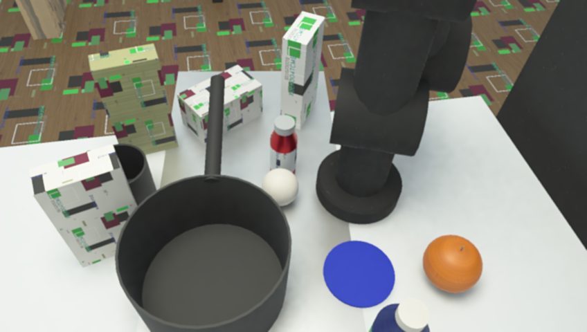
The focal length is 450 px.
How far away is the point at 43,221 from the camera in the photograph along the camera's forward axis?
2.152 ft

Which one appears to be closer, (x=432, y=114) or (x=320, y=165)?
(x=320, y=165)

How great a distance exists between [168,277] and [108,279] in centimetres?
8.2

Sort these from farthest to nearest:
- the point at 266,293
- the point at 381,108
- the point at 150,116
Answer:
the point at 150,116
the point at 266,293
the point at 381,108

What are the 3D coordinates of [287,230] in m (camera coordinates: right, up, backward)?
(-0.007, -0.077, -0.531)

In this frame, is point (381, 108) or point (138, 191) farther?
point (138, 191)

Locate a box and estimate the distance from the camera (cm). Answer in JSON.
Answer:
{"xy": [236, 103], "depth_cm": 74.6}

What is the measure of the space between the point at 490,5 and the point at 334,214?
2.420 meters

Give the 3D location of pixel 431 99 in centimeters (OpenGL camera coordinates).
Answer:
(63.1, 30.2, -203.8)

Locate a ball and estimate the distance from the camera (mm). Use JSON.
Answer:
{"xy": [281, 185], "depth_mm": 650}

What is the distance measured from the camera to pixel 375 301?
59.4cm

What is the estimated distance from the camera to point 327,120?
2.675 ft

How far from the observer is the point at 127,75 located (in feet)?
2.024

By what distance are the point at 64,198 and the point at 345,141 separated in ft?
1.107

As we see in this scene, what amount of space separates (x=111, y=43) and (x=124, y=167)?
174.9cm

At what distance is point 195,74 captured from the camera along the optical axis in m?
0.880

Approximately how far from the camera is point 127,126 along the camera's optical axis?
2.244 ft

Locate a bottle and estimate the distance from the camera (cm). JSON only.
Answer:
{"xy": [284, 144], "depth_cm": 65.8}

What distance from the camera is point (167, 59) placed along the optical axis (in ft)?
7.011

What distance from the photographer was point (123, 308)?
0.579 m
